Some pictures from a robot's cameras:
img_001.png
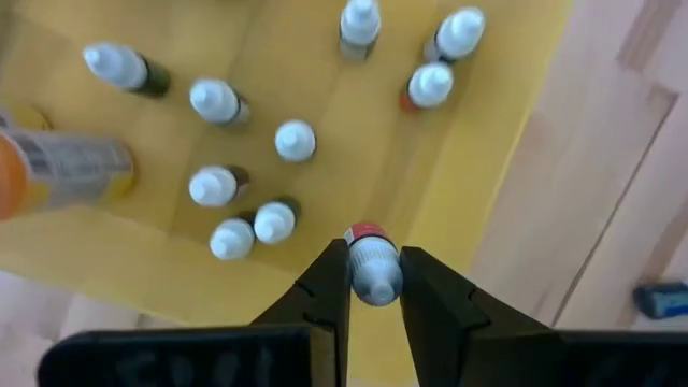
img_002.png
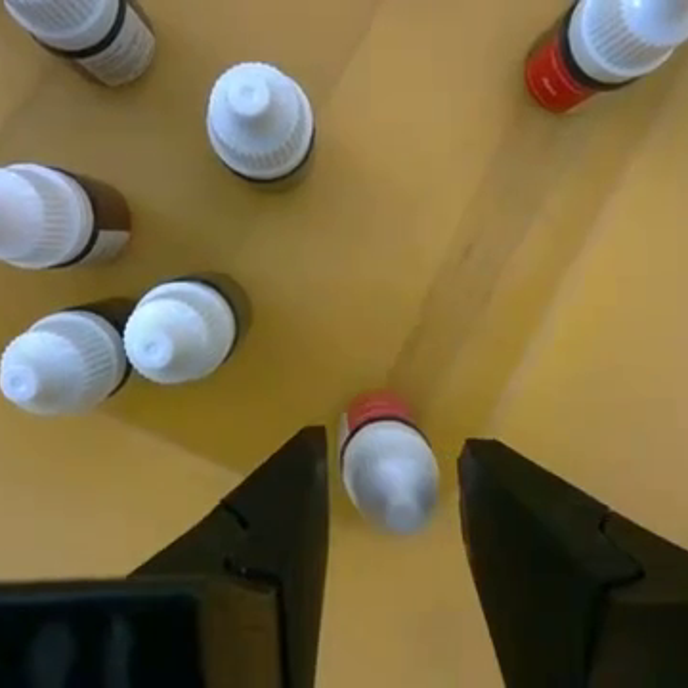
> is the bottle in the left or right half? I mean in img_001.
Left
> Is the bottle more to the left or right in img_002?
Left
